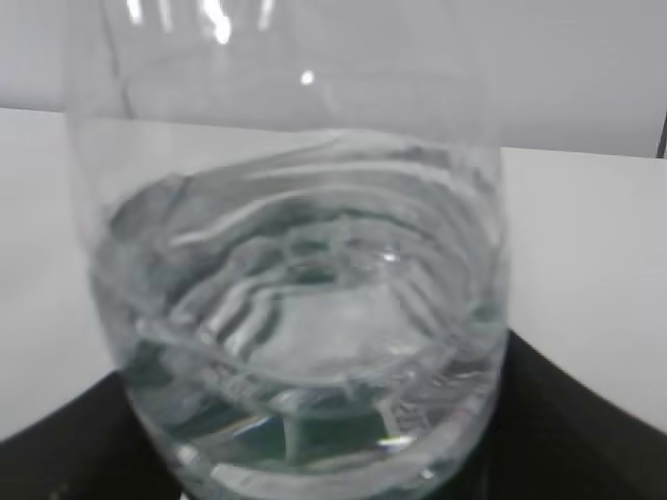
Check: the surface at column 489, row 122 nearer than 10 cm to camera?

no

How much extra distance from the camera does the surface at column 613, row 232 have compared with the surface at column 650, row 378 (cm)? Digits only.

6.7

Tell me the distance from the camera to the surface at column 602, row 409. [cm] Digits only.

7.7

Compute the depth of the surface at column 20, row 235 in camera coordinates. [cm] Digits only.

30.2

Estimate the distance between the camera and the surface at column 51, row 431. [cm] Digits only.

7.3

